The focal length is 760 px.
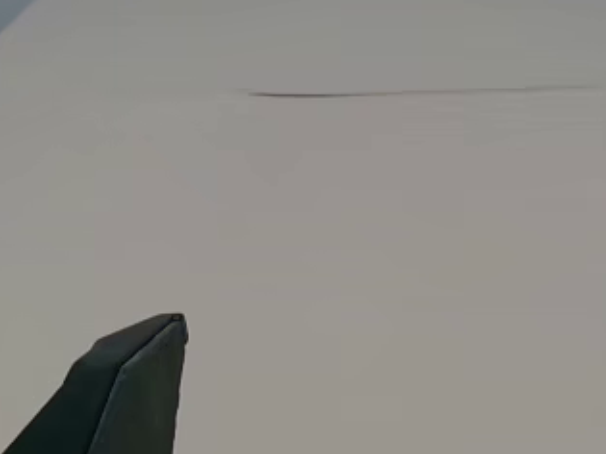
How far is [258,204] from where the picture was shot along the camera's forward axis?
341 millimetres

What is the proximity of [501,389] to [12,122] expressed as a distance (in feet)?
1.059

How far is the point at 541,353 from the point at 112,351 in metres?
0.177

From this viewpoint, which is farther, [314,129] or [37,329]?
[314,129]

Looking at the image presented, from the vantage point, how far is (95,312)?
0.280m

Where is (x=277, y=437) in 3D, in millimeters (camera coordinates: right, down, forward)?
(-7, 62, 221)

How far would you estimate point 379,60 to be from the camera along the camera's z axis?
47.9cm

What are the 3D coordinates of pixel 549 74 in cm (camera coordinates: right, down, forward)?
(14.4, -8.9, 44.8)

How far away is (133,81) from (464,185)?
9.12 inches

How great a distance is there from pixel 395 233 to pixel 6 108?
0.262m

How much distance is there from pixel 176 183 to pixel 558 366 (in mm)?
199

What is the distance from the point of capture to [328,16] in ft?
1.810

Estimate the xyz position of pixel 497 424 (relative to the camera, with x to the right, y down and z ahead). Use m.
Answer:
(0.058, 0.059, 0.220)

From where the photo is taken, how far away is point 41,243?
324 millimetres

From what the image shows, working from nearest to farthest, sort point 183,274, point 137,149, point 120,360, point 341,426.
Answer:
1. point 120,360
2. point 341,426
3. point 183,274
4. point 137,149

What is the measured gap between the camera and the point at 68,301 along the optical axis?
0.942 feet

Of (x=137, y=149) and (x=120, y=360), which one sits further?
(x=137, y=149)

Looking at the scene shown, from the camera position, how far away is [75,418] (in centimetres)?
9.1

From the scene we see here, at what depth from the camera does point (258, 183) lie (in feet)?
1.172

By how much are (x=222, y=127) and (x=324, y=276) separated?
0.149 m

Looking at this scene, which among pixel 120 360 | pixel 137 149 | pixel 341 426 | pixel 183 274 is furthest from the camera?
pixel 137 149

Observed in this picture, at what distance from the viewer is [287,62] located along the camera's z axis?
0.486 metres

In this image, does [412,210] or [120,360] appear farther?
[412,210]
